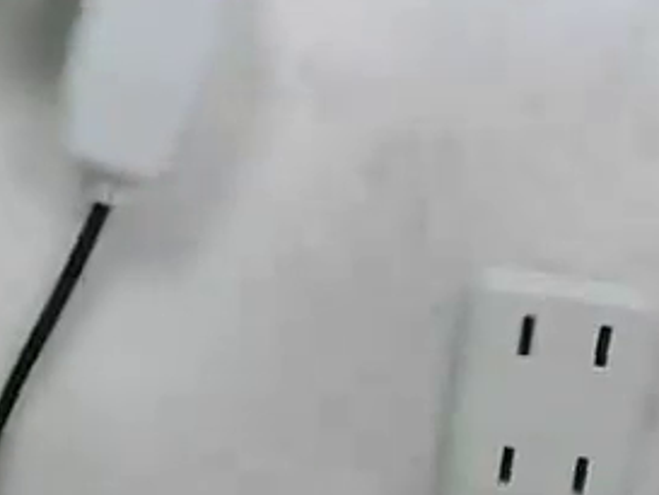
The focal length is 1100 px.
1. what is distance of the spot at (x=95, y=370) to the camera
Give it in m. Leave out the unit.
0.183
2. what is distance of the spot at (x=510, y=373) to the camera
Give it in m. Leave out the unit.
0.179
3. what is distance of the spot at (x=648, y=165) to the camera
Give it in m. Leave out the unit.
0.171
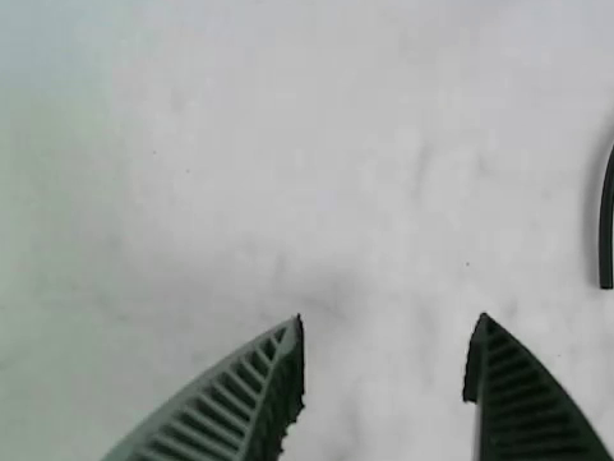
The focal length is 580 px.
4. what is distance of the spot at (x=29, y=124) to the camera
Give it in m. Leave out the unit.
0.183
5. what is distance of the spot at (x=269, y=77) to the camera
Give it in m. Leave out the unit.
0.174
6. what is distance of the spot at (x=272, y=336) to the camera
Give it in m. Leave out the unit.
0.122
